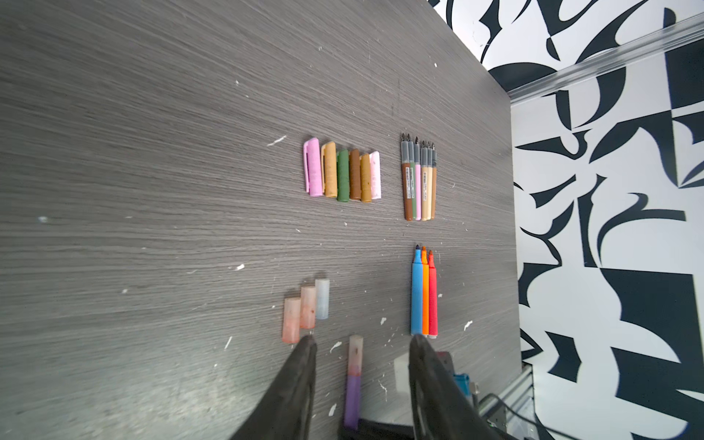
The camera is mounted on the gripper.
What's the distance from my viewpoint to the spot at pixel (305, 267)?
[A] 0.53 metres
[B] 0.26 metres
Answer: B
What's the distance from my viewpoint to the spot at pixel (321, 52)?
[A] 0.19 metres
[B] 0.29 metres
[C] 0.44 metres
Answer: B
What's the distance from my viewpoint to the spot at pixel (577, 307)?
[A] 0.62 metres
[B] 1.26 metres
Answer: A
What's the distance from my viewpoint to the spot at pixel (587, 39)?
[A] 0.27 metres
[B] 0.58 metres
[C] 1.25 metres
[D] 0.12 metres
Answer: B
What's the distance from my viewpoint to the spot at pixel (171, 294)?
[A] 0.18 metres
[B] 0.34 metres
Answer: A
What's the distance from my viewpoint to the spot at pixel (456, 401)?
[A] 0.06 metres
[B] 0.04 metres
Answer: A
